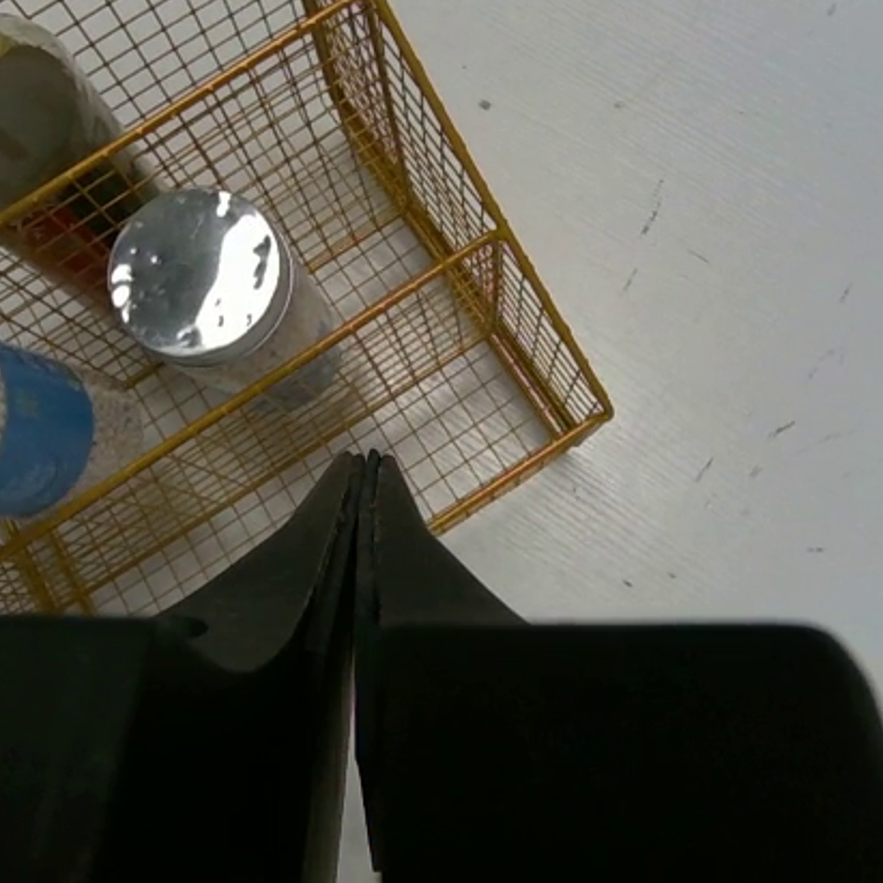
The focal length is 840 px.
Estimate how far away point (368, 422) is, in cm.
43.7
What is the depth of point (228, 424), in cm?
43.8
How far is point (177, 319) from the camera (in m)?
0.265
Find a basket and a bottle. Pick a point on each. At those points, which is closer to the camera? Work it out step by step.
Basket: pixel (413, 250), depth: about 45.5 cm
Bottle: pixel (213, 293), depth: about 26.5 cm
Comparison: 26.5 < 45.5
Closer: bottle
